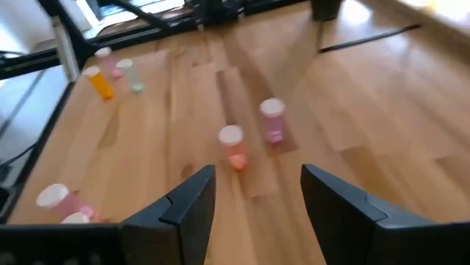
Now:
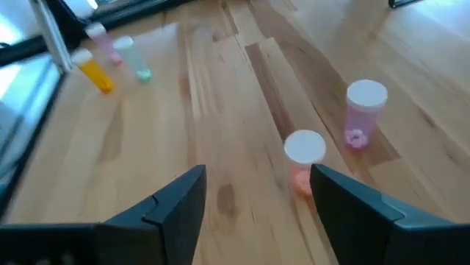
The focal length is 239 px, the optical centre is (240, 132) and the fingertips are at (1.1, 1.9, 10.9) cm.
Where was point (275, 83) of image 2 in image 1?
[231, 99]
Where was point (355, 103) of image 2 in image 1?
[264, 112]
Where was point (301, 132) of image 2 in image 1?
[230, 127]
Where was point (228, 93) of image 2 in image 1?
[198, 104]
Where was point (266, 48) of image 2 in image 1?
[230, 74]
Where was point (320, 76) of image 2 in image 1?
[262, 96]
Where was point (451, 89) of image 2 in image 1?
[338, 109]
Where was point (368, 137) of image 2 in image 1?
[282, 136]
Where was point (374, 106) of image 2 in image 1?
[274, 114]
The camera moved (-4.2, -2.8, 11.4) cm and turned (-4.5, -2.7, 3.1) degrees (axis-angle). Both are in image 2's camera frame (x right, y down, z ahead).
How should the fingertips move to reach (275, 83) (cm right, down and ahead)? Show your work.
Match in image 1: (231, 99)
Lens distortion: small
Corrected for the turn = (231, 99) rotated by (4.5, 2.7, -3.1) degrees = (240, 80)
Disparity in x = 240 - 275 = -35 px
Pixels from centre = 240 - 240 = 0 px
Depth = (focal length · move right - pixels from centre · move ahead) / disparity = (239 · (-4.2) - 0 · 11.4) / (-35) = (-1003.8 - 0) / (-35) = -1003.8 / (-35) = 28.7 cm
Right of the camera = (x - centre x) · depth / focal length = (275 - 240) · 28.7 / 239 = 4.2 cm
Down from the camera = (y - centre y) · depth / focal length = (83 - 132) · 28.7 / 239 = -5.9 cm
Offset = (right, down, depth) - fingertips = (4.2, -5.9, 28.7) - (1.1, 1.9, 10.9) = (3.1, -7.8, 17.8) cm
Between the fingers? no
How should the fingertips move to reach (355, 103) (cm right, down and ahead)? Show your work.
Match in image 1: (264, 112)
Lens distortion: small
Corrected for the turn = (264, 112) rotated by (4.5, 2.7, -3.1) degrees = (274, 91)
Disparity in x = 274 - 355 = -81 px
Pixels from centre = 274 - 240 = 34 px
Depth = (focal length · move right - pixels from centre · move ahead) / disparity = (239 · (-4.2) - 34 · 11.4) / (-81) = (-1003.8 - 387.6) / (-81) = -1391.4 / (-81) = 17.2 cm
Right of the camera = (x - centre x) · depth / focal length = (355 - 240) · 17.2 / 239 = 8.3 cm
Down from the camera = (y - centre y) · depth / focal length = (103 - 132) · 17.2 / 239 = -2.1 cm
Offset = (right, down, depth) - fingertips = (8.3, -2.1, 17.2) - (1.1, 1.9, 10.9) = (7.2, -4.0, 6.3) cm
Between the fingers? no
